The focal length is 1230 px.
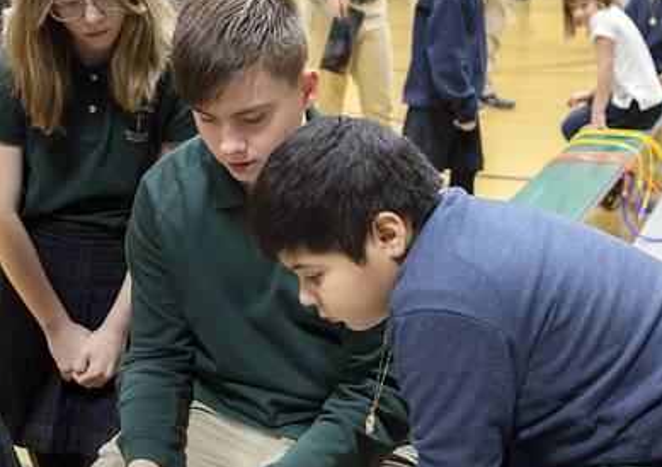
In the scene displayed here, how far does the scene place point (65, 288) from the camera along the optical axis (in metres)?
2.50

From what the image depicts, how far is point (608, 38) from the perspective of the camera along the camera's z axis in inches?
233

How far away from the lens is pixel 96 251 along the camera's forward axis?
249 centimetres

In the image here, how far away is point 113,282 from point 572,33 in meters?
5.12

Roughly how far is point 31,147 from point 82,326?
38 cm

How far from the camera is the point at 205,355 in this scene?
7.11ft

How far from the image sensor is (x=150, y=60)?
2.37 meters

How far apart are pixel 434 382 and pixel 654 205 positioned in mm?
4212

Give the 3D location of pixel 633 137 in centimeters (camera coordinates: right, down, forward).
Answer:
(133, -42, 556)

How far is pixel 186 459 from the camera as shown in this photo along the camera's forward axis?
213cm

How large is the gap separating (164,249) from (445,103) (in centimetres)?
333

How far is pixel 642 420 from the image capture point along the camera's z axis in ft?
5.34

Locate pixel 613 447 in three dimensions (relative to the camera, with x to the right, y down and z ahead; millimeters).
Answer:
(375, 285, 1661)

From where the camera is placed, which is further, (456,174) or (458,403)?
(456,174)

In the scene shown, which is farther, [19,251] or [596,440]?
[19,251]

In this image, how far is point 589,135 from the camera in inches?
224

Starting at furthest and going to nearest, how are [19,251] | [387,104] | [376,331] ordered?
[387,104] > [19,251] > [376,331]

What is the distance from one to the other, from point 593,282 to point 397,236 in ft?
0.85

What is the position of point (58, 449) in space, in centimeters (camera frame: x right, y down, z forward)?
(-57, 45, 251)

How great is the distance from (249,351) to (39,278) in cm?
58

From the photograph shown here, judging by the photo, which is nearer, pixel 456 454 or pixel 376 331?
pixel 456 454

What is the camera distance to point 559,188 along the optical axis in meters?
4.60

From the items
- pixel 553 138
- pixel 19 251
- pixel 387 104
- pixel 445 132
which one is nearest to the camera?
pixel 19 251
